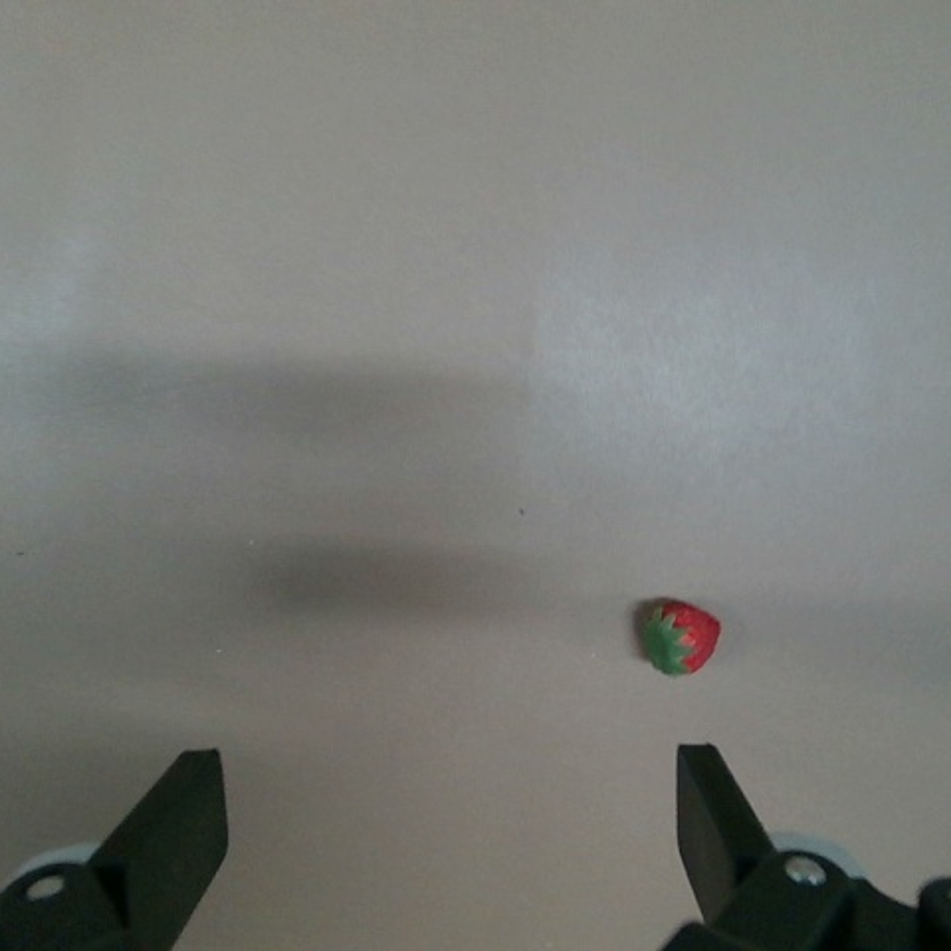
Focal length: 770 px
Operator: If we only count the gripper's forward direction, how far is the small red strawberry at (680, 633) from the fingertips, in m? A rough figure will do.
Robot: roughly 0.16 m
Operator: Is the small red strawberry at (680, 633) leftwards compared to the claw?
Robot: no
